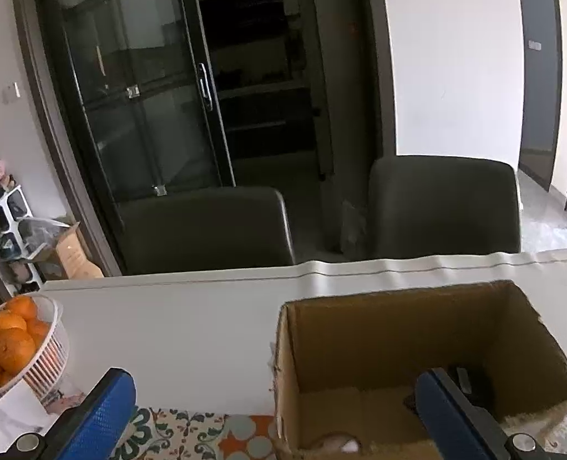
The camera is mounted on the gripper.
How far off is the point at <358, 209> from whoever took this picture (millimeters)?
1718 mm
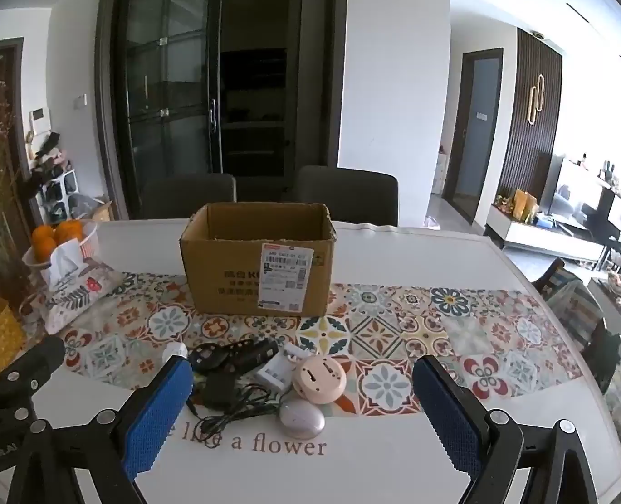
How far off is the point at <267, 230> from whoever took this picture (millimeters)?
552 mm
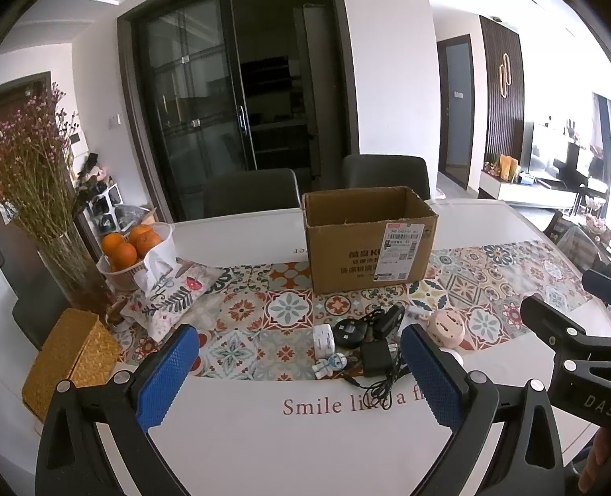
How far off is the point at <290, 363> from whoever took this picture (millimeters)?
360 mm
